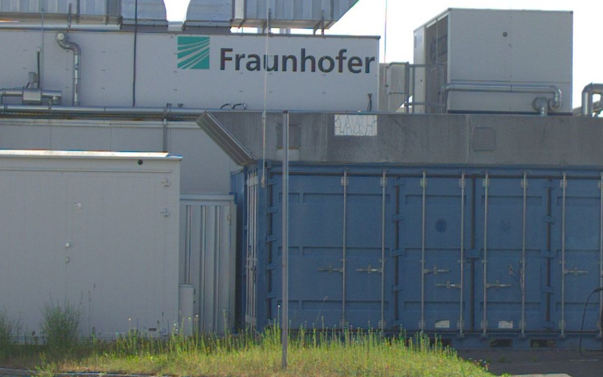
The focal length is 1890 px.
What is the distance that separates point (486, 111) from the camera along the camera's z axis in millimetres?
32477

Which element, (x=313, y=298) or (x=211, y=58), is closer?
(x=313, y=298)

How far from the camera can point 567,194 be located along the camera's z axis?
1044 inches

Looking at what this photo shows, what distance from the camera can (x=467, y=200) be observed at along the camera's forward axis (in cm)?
2640

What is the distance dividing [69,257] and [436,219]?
5126mm

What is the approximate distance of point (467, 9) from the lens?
3247cm

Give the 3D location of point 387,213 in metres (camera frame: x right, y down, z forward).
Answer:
(1.19, 0.34, 26.26)

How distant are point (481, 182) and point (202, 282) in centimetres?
466

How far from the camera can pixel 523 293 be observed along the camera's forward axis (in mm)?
26436

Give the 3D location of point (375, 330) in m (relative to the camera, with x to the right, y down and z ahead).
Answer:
(1.02, 1.95, 26.20)

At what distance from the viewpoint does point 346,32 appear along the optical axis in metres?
32.7

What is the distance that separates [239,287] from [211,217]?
1131 mm

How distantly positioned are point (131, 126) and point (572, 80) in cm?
761

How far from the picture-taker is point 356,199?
2627 cm

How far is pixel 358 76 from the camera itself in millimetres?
32667

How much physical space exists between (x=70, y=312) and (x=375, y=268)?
431cm

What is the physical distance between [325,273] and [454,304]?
1858mm

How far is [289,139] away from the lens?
26140 millimetres

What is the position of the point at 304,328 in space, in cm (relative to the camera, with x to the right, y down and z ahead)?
(4, 165, 2241)

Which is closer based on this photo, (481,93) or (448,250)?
(448,250)

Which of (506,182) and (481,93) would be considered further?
(481,93)
